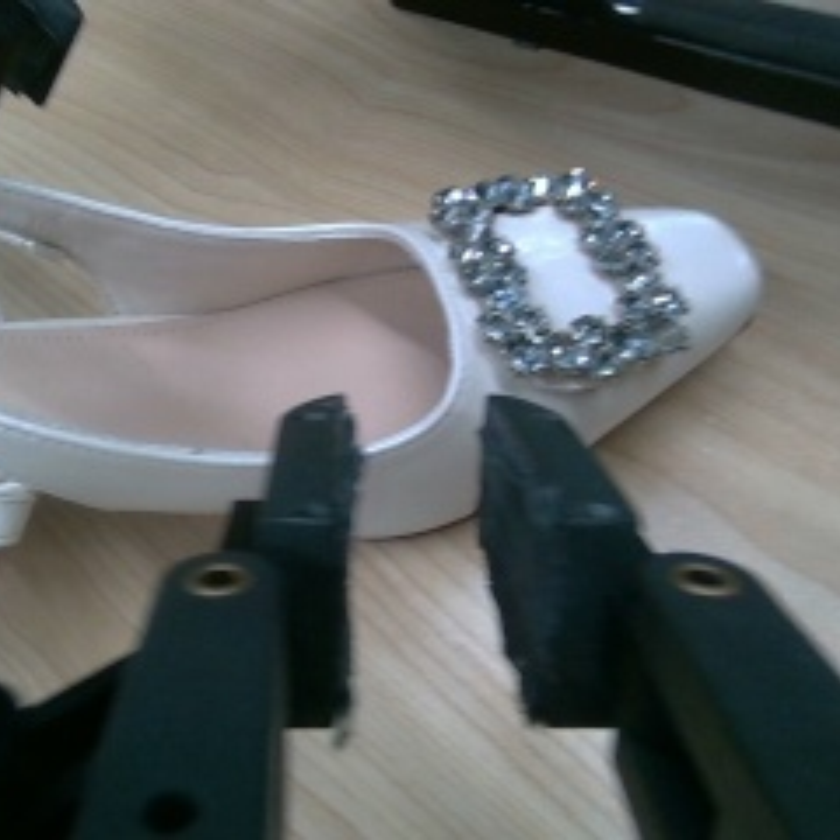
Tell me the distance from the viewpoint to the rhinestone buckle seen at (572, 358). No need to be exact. Along the camera's viewing axis, the rhinestone buckle seen at (572, 358) is 14 cm out.
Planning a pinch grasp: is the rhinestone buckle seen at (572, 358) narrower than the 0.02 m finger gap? No
